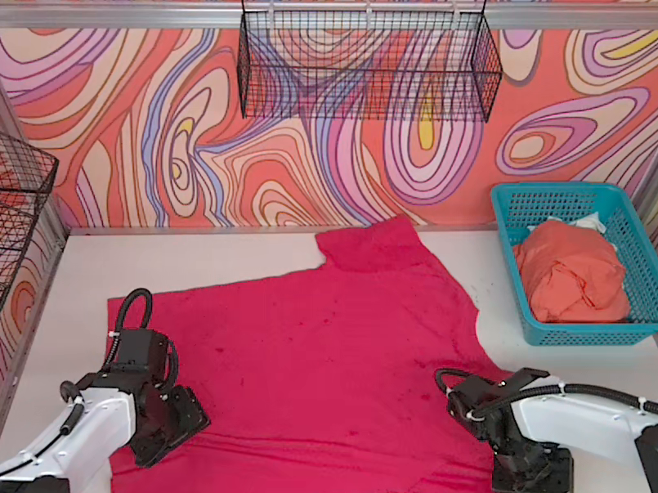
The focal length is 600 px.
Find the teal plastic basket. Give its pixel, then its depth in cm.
(515, 210), 120.7 cm
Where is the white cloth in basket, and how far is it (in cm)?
(596, 226), 120.3 cm
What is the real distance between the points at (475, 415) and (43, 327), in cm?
80.6
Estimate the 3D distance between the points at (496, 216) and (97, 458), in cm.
83.1
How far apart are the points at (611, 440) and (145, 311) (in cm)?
60.1
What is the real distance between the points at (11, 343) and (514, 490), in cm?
89.0
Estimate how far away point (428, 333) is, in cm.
106.8
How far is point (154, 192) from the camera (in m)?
1.207
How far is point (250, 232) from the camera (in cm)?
128.3
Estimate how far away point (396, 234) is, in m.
1.229
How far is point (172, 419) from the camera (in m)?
0.797
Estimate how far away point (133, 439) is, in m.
0.821
